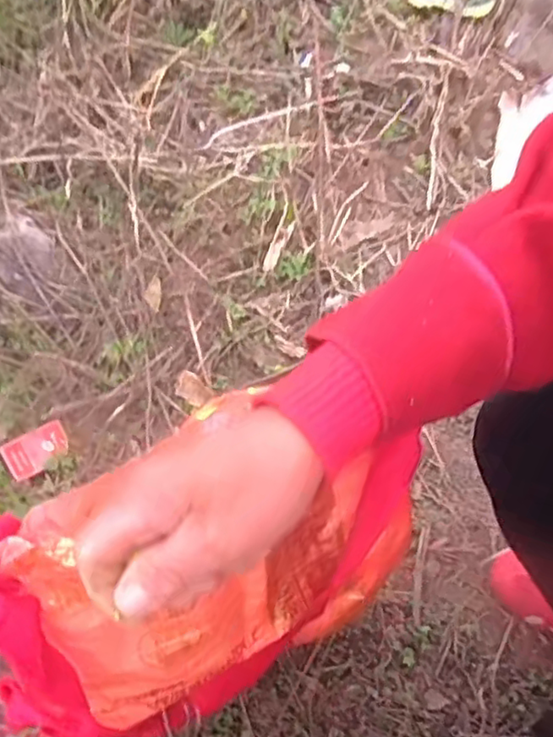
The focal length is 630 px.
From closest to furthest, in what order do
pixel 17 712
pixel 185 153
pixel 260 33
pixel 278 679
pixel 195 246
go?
pixel 17 712 → pixel 278 679 → pixel 195 246 → pixel 185 153 → pixel 260 33

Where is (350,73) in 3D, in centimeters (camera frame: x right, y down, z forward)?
(11.3, -45.9, 114.3)

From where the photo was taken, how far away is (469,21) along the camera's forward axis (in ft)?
3.98

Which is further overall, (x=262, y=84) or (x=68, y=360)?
(x=262, y=84)

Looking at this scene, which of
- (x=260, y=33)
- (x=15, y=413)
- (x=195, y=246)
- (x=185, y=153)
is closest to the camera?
(x=15, y=413)

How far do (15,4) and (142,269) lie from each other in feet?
3.16

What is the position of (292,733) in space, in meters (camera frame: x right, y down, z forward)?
(0.018, 0.390, 0.612)

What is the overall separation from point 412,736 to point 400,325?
0.53m

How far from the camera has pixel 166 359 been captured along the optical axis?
847 millimetres

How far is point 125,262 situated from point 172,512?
27.18 inches

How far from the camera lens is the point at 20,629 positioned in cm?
33.7

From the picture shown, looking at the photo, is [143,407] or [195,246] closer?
[143,407]

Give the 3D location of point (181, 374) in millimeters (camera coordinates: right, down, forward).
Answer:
(-130, 16, 854)

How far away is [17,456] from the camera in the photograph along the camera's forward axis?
0.78 metres

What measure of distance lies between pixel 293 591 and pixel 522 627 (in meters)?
0.34

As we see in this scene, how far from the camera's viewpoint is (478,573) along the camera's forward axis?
729 mm

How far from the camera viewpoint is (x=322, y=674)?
25.54 inches

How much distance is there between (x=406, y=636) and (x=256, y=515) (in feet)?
1.70

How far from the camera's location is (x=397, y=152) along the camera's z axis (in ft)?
3.53

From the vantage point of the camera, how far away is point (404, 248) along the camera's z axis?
0.98 meters

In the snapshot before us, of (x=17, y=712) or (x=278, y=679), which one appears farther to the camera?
(x=278, y=679)

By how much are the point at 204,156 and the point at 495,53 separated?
517 millimetres

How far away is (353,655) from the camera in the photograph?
2.202ft
